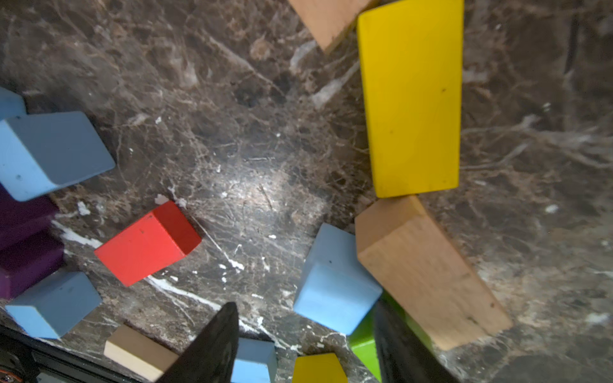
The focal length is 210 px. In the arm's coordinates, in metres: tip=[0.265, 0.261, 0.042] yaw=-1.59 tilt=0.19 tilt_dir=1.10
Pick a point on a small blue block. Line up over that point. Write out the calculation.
Small blue block: at (52, 306)
Spot straight below the gripper: (306, 310)
Gap right in the image ≈ -0.179 m
Gap up in the image ≈ -0.043 m
Image right, in the arm's axes = (cos(yaw), sin(yaw)) = (cos(-1.59), sin(-1.59)) = (-0.019, -1.000)
Image up, in the arm's axes = (-sin(yaw), cos(yaw)) = (1.000, -0.019)
Move = gap right × image right + gap up × image up = -0.179 × (-0.019, -1.000) + (-0.043) × (1.000, -0.019) = (-0.040, 0.180) m
New position = tip + move = (0.265, 0.261) + (-0.040, 0.180) = (0.225, 0.441) m
Distance to move = √((-0.040)² + 0.180²) = 0.184 m
Lined up before moving (within 0.02 m)? 0.184 ≥ 0.02, so no
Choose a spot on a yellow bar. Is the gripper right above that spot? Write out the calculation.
Yellow bar: at (409, 32)
Spot straight below the gripper: (306, 310)
Gap right in the image ≈ 0.029 m
Gap up in the image ≈ 0.100 m
Image right, in the arm's axes = (cos(yaw), sin(yaw)) = (cos(-1.59), sin(-1.59)) = (-0.019, -1.000)
Image up, in the arm's axes = (-sin(yaw), cos(yaw)) = (1.000, -0.019)
Move = gap right × image right + gap up × image up = 0.029 × (-0.019, -1.000) + 0.100 × (1.000, -0.019) = (0.099, -0.031) m
New position = tip + move = (0.265, 0.261) + (0.099, -0.031) = (0.364, 0.230) m
Distance to move = √(0.099² + (-0.031)²) = 0.104 m
Lined up (within 0.02 m)? 0.104 ≥ 0.02, so no
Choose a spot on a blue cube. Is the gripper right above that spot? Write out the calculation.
Blue cube: at (54, 152)
Spot straight below the gripper: (306, 310)
Gap right in the image ≈ -0.119 m
Gap up in the image ≈ 0.060 m
Image right, in the arm's axes = (cos(yaw), sin(yaw)) = (cos(-1.59), sin(-1.59)) = (-0.019, -1.000)
Image up, in the arm's axes = (-sin(yaw), cos(yaw)) = (1.000, -0.019)
Move = gap right × image right + gap up × image up = -0.119 × (-0.019, -1.000) + 0.060 × (1.000, -0.019) = (0.062, 0.118) m
New position = tip + move = (0.265, 0.261) + (0.062, 0.118) = (0.327, 0.379) m
Distance to move = √(0.062² + 0.118²) = 0.133 m
Lined up (within 0.02 m)? 0.133 ≥ 0.02, so no
